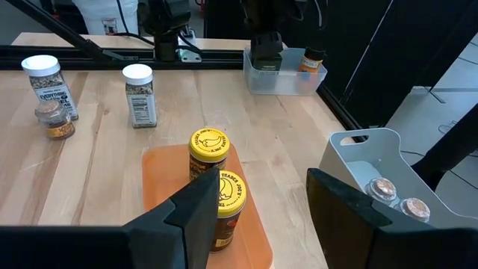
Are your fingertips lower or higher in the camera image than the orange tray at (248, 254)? Higher.
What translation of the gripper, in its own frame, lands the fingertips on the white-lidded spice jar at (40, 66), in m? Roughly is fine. Left 0.31 m, up 0.03 m, forward 0.27 m.
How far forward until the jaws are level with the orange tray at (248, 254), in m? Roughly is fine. 0.14 m.
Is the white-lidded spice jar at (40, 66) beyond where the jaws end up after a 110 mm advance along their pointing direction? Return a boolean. True
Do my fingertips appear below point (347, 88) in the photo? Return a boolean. True.
